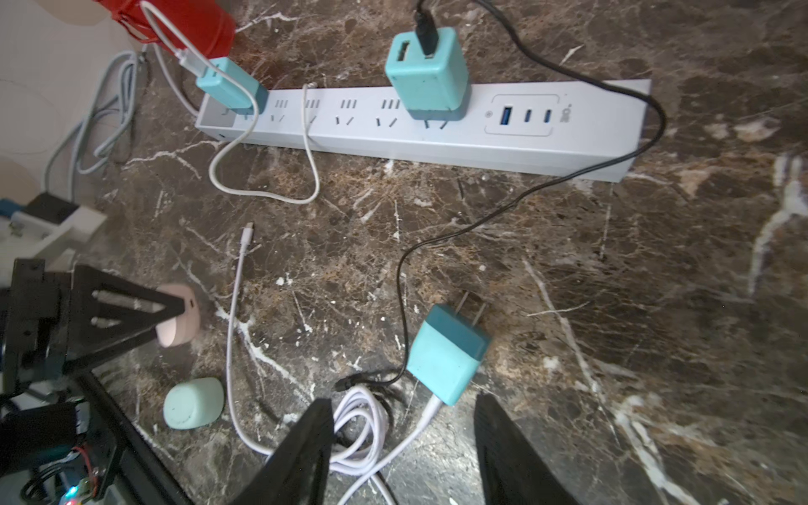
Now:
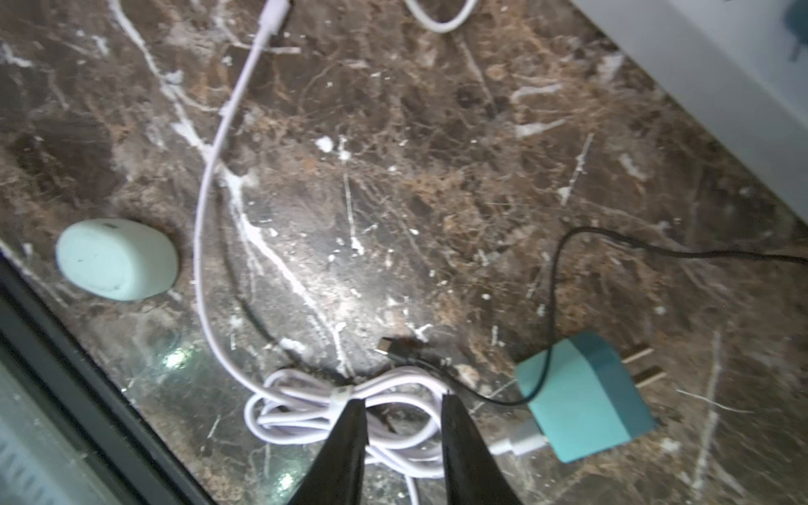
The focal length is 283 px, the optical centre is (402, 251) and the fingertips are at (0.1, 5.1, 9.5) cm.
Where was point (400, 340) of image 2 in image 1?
[347, 378]
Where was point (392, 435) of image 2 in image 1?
[346, 448]
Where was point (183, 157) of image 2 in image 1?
[221, 327]
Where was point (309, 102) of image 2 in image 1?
[269, 265]
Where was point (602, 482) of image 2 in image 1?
[524, 426]
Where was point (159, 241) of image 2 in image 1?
[212, 382]
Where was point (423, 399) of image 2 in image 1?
[360, 408]
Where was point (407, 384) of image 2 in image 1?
[352, 404]
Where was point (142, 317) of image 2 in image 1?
[210, 445]
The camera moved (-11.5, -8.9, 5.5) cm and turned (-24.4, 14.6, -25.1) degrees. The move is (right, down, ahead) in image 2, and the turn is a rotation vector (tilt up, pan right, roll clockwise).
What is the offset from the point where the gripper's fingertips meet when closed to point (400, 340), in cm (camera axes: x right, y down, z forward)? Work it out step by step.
Same point in image 1: (347, 378)
Lens distortion: small
Without the rotation = (347, 378) rotated by (24.4, -14.6, 25.1) degrees = (250, 207)
Disparity in x = 250 - 400 = -150 px
Pixels from centre = 250 - 402 = -152 px
Depth = (focal length * move right - pixels from centre * move ahead) / disparity = (283 * (-11.5) - (-152) * 5.5) / (-150) = (-3254.5 - (-836)) / (-150) = -2418.5 / (-150) = 16.1 cm
Right of the camera: about -0.1 cm
Down from the camera: about 4.8 cm
Offset = (right, down, depth) - fingertips = (-0.1, 4.8, 16.1) - (0.1, 5.1, 9.5) = (-0.2, -0.3, 6.6) cm
Between the fingers? no
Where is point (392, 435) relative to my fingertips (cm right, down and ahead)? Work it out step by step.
Same point in image 1: (346, 448)
Lens distortion: small
Without the rotation = (346, 448) rotated by (24.4, -14.6, 25.1) degrees = (230, 265)
Disparity in y = 265 - 435 = -170 px
Pixels from centre = 265 - 251 = 14 px
Depth = (focal length * move down - pixels from centre * move ahead) / disparity = (283 * (-8.9) - 14 * 5.5) / (-170) = (-2518.7 - 77) / (-170) = -2595.7 / (-170) = 15.3 cm
Right of the camera: about -0.6 cm
Down from the camera: about 9.3 cm
Offset = (right, down, depth) - fingertips = (-0.6, 9.3, 15.3) - (0.1, 5.1, 9.5) = (-0.7, 4.2, 5.8) cm
Between the fingers? no
